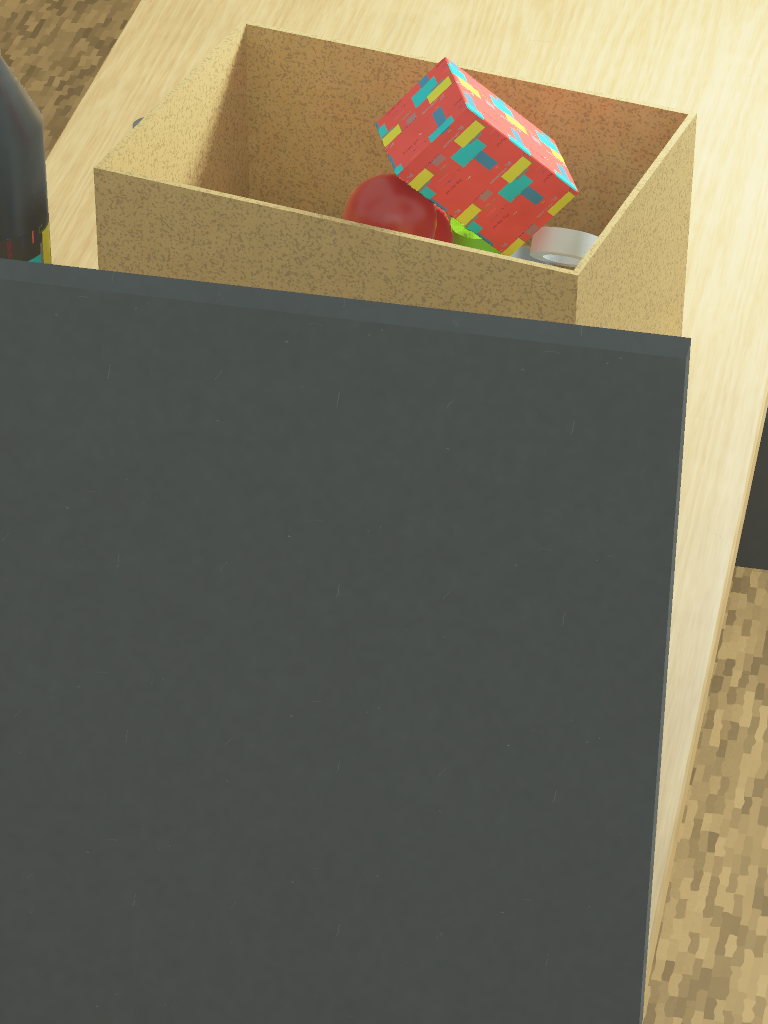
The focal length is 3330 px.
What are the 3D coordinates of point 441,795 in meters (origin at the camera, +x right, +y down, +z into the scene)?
(0.032, 0.158, 1.858)

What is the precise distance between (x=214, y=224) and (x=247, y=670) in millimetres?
673

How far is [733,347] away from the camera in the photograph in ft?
8.757

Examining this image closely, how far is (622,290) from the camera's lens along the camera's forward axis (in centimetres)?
245.1

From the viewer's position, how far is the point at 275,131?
105.88 inches

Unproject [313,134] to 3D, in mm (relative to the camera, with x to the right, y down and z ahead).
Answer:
(-57, -303, 2676)

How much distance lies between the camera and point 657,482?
67.28 inches

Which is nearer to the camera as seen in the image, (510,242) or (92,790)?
(92,790)

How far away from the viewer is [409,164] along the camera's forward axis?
7.935ft

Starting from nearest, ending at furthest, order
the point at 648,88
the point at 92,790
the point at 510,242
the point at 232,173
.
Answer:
the point at 92,790, the point at 510,242, the point at 232,173, the point at 648,88

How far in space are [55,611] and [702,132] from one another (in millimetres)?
1274

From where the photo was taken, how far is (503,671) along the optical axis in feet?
5.903

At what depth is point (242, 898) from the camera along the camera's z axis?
6.344 ft

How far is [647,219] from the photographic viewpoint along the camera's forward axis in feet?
8.102

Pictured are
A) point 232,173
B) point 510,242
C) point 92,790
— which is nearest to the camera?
point 92,790

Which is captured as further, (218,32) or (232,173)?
(218,32)

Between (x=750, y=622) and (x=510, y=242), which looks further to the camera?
(x=750, y=622)

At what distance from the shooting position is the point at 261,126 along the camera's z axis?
2692 mm

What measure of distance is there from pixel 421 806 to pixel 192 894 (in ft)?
0.533

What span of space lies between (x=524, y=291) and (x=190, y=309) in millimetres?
684

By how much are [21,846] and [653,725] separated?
15.53 inches

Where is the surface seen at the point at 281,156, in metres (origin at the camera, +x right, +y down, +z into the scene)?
(-0.083, -0.288, 2.700)

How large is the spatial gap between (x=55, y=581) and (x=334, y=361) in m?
0.227
